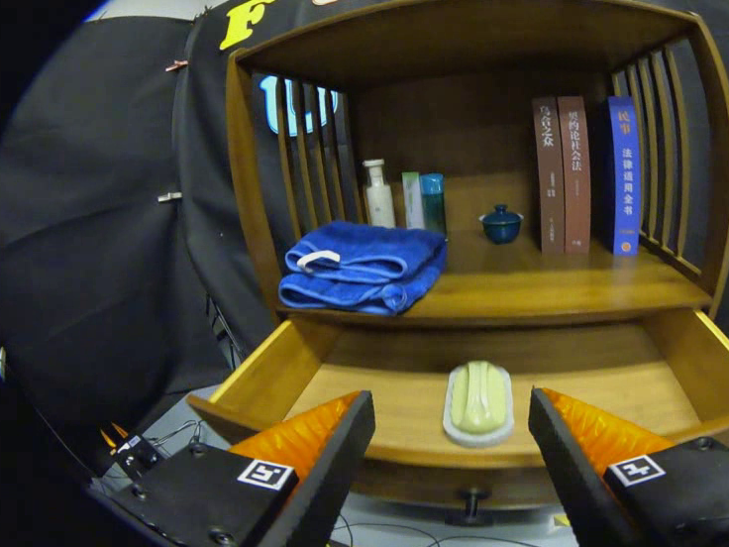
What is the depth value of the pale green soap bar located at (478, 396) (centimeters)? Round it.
About 30 cm
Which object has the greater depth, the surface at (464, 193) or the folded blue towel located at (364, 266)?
The surface at (464, 193)
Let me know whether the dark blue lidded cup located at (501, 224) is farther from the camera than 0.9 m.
No
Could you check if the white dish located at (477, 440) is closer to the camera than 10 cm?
No
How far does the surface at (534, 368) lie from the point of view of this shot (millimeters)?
About 349 mm
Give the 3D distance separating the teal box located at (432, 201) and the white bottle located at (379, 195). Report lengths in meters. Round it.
About 0.09 m
